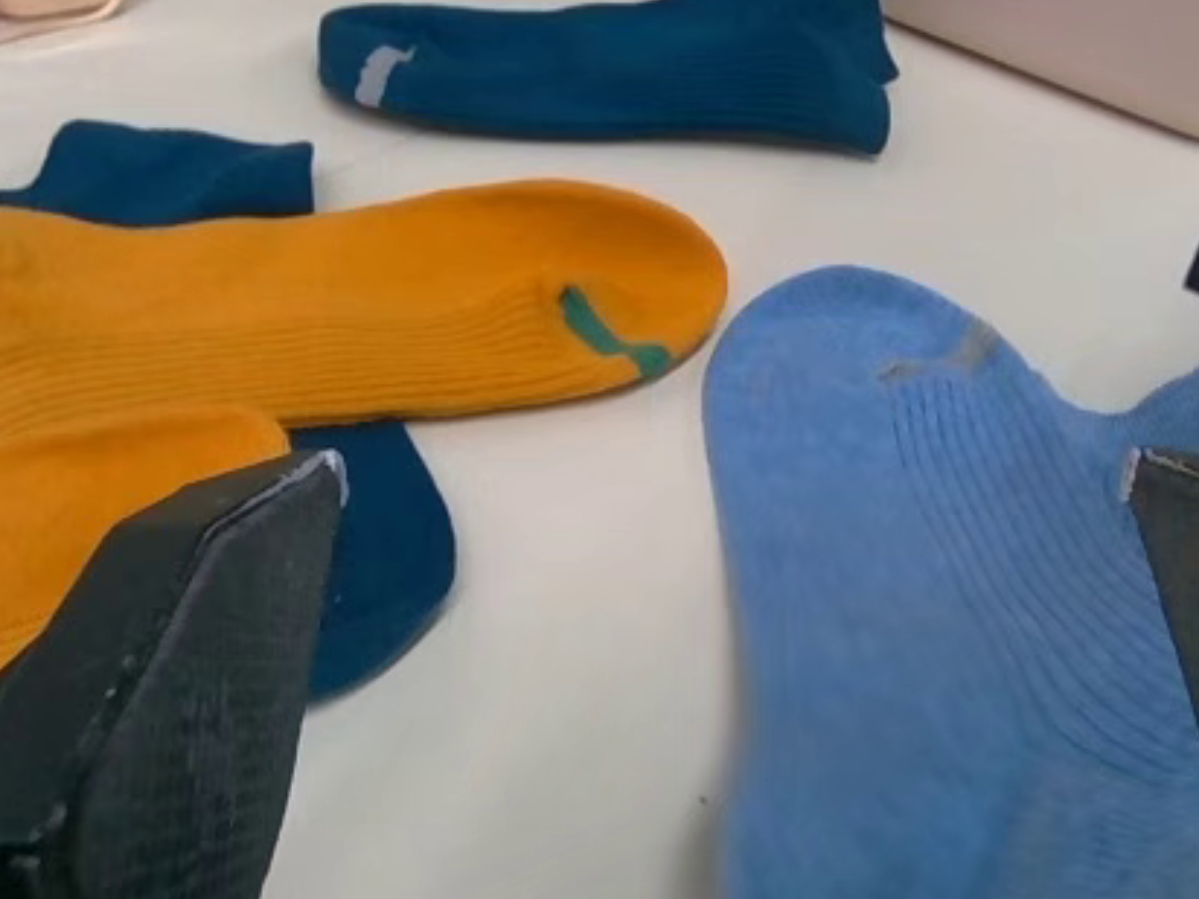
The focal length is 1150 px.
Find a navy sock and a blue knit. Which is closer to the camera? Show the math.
Navy sock: pixel (106, 173), depth ≈ 31.5 cm
Blue knit: pixel (766, 48), depth ≈ 38.0 cm
Compare the depths: 31.5 < 38.0
Closer to the camera: navy sock
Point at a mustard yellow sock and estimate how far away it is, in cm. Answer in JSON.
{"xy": [4, 324], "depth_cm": 27.1}
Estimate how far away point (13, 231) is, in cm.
28.0
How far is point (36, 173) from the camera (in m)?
0.343
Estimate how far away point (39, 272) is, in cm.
27.8
